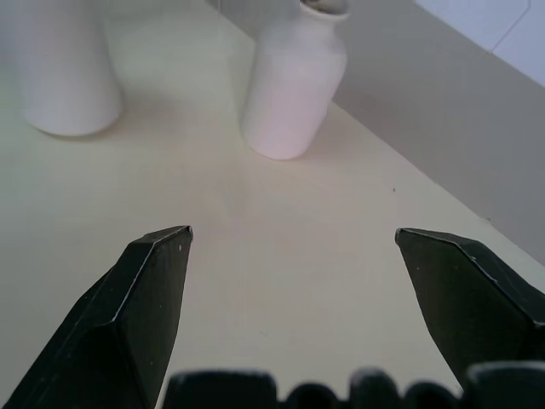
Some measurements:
- Camera distance of the spot at (223, 25), in m? Digits only.
= 0.456
- Looking at this photo, is the spot at (138, 297) or the spot at (300, 109) farther from where the picture was taken?
= spot at (300, 109)
- If you measured from the camera, how much farther would the spot at (251, 124) be than the spot at (490, 256), in m? Digits only.
= 0.254
- How far off is the spot at (119, 291) from whoever took this picture, in m? Digits only.
= 0.063
- For this image, is the spot at (222, 176) less than 0.48 m away from the camera?
= yes
- How far do you reckon the spot at (251, 124) is from the spot at (223, 25), in m? Digits only.
= 0.216
